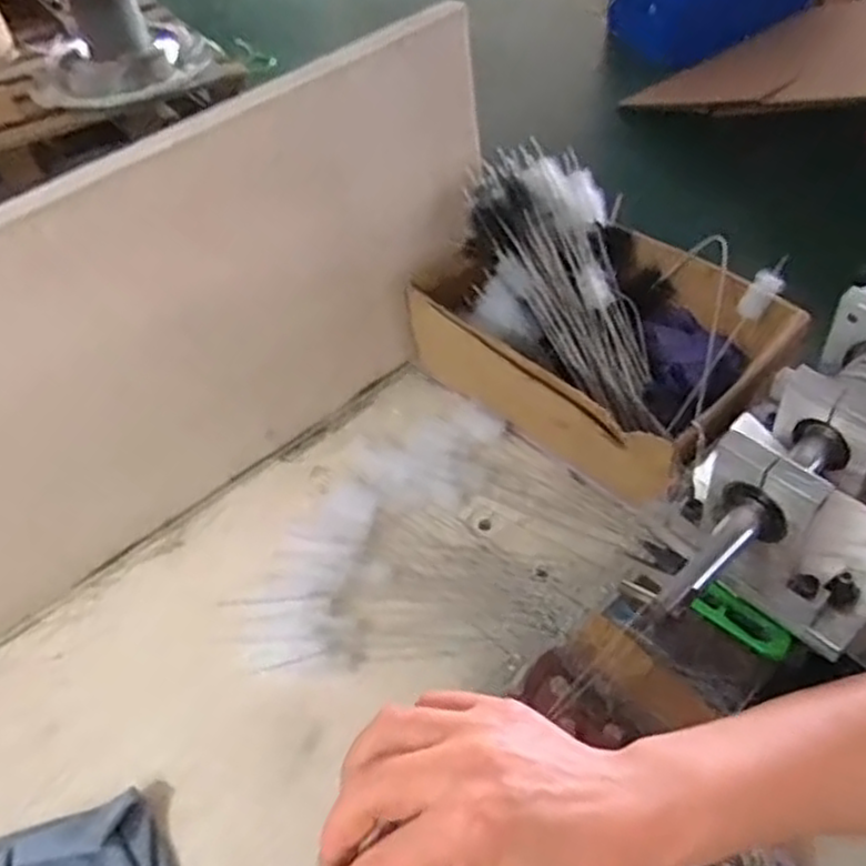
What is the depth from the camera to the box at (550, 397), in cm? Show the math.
Opposite edges: (451, 255), (726, 425)
True size across the line of sight ≈ 26.7 cm
Apparent size = √((726 - 451)² + (425 - 255)²) = 323 px
Focal length ≈ 810 px
Distance = focal length × true size / apparent size = 810 × 26.7 / 323 = 67.0 cm
